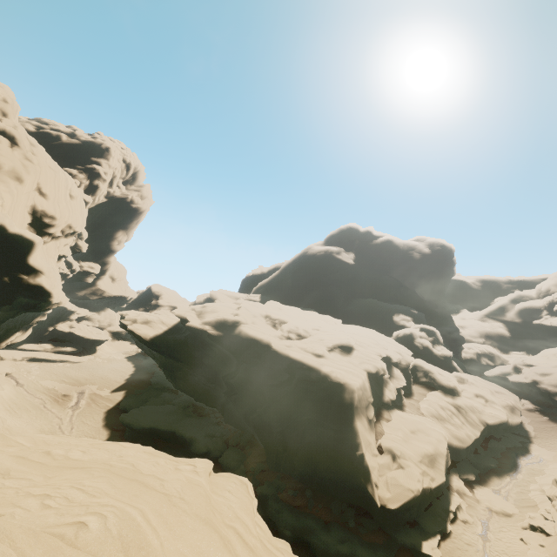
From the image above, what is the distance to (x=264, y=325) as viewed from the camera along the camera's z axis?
3281cm

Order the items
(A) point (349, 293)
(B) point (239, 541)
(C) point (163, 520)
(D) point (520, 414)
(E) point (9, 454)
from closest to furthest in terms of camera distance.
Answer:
(C) point (163, 520) → (B) point (239, 541) → (E) point (9, 454) → (D) point (520, 414) → (A) point (349, 293)

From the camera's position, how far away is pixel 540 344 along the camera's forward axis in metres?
65.3

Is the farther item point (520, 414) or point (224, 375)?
point (520, 414)

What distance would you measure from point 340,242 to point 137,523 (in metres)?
74.8

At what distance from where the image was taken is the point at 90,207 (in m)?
57.6

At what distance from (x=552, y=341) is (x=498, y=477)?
2225 inches

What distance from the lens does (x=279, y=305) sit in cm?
4378

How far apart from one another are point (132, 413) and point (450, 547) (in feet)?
109

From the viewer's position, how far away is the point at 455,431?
27062mm

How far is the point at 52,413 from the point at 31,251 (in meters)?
27.0

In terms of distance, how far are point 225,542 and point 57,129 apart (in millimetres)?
69676

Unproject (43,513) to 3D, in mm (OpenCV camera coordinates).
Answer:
(-3373, 3373, 3990)

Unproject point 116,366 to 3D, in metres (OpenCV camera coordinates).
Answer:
(-32.35, 17.60, 55.50)

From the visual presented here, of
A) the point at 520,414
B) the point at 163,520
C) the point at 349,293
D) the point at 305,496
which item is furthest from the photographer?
the point at 349,293

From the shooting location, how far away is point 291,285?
2697 inches

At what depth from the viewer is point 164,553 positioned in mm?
4254

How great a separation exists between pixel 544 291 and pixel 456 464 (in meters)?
73.4

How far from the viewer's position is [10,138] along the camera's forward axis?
34344mm

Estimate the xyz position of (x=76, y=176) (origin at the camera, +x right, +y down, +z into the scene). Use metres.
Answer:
(-36.87, -18.63, 50.75)

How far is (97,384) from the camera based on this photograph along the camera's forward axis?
1896 inches

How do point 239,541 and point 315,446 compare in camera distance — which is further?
point 315,446

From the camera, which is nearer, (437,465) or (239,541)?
(239,541)
